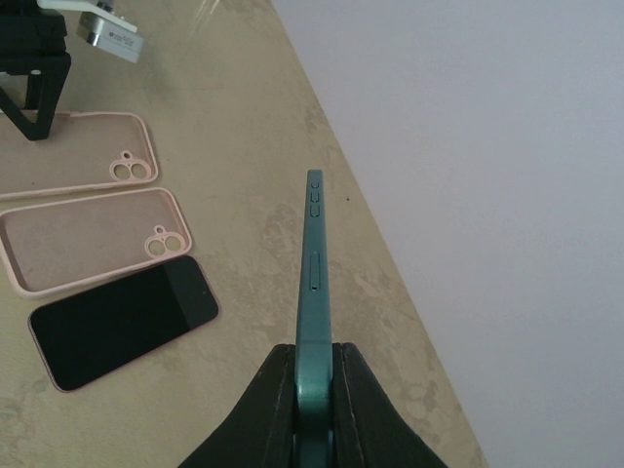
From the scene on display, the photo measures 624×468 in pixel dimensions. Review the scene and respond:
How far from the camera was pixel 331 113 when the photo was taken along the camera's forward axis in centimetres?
63.5

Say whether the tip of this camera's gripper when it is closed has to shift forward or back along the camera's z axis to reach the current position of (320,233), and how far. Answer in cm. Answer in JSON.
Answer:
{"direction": "forward", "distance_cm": 3.7}

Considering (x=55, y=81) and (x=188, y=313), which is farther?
(x=188, y=313)

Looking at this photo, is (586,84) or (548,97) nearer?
(586,84)

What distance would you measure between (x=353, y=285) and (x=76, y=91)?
1.295ft

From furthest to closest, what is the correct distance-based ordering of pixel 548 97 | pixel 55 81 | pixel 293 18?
pixel 293 18, pixel 548 97, pixel 55 81

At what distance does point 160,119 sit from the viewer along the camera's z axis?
0.43 metres

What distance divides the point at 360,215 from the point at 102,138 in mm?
366

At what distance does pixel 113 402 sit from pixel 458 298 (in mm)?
447

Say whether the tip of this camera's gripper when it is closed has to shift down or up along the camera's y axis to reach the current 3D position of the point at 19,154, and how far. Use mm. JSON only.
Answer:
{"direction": "up", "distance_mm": 100}

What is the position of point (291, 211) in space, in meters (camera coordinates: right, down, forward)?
(-0.028, -0.028, 0.508)

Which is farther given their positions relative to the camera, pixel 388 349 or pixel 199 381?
pixel 388 349

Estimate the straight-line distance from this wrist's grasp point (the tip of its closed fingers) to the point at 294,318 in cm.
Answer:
35.8

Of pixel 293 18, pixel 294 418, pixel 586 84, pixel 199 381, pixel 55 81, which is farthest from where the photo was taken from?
pixel 293 18

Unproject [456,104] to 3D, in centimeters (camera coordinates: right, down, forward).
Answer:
(18.8, -16.6, 49.4)

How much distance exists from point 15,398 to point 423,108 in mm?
531

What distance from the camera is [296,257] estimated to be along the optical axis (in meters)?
0.48

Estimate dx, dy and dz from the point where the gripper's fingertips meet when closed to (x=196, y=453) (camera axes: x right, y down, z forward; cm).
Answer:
(-1.6, -0.4, -4.5)

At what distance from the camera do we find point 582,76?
1.311ft

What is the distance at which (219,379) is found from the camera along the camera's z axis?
0.36m

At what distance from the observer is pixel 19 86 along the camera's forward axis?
32.5 cm

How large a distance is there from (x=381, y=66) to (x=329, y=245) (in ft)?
0.89

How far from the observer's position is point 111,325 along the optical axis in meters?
0.32

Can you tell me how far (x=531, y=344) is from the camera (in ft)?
1.62

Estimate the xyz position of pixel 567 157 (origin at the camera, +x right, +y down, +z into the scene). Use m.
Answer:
(0.287, -0.084, 0.423)

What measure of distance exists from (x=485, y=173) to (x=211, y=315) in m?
0.38

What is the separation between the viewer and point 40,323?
288mm
